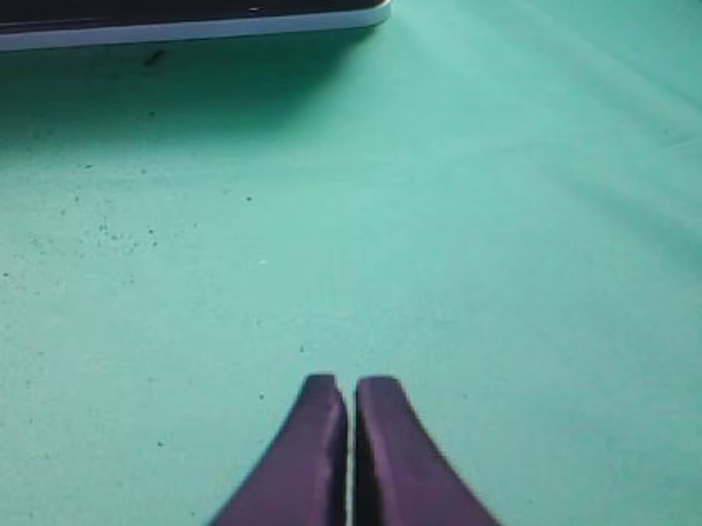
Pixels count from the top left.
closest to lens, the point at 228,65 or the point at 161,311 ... point at 161,311
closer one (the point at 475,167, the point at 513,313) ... point at 513,313
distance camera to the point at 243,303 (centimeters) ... 33.3
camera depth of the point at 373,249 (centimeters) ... 34.8
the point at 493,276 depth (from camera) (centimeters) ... 33.2
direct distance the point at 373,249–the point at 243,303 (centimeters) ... 5.9
